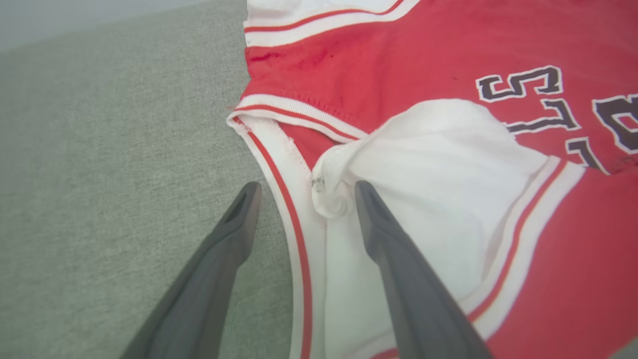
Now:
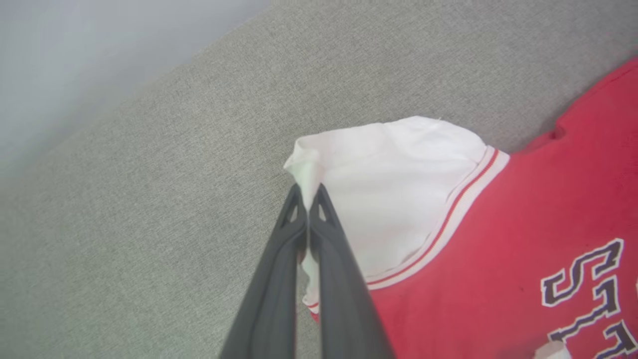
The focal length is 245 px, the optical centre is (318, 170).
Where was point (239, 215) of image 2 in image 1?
[239, 79]
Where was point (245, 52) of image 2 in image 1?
out of view
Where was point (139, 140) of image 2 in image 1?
[168, 19]
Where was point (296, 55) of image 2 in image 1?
out of view
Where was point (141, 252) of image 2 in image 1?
[117, 92]
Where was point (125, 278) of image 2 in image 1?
[83, 112]
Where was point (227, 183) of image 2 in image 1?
[238, 55]
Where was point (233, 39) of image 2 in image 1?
out of view
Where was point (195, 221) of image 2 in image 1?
[189, 76]
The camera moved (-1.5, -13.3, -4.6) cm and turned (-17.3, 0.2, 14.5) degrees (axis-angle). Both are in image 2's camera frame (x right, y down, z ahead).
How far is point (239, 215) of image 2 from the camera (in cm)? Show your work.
Match in image 1: (239, 79)
Lens distortion: small
Without the rotation = (239, 79) rotated by (17.3, -0.2, -14.5) degrees = (191, 11)
Parallax in y = 11 − 215 = -204 px
Pixels from centre = 11 − 170 = -159 px
Depth = (focal length × move down − pixels from centre × move ahead) ÷ parallax = (245 × (-13.3) − (-159) × (-4.6)) ÷ (-204) = (-3258.5 − 731.4) ÷ (-204) = -3989.9 ÷ (-204) = 19.6 cm
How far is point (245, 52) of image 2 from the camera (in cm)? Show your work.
Match in image 1: out of view, so can't triangulate
Depth by eye ≈ 23.1 cm
